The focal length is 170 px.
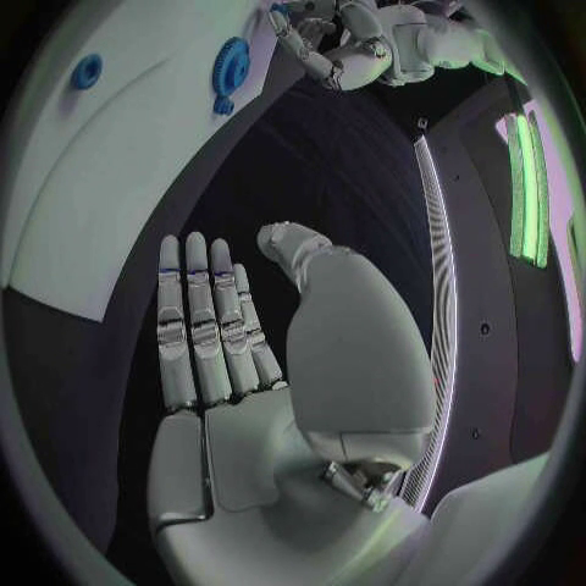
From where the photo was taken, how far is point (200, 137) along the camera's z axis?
5.78 inches
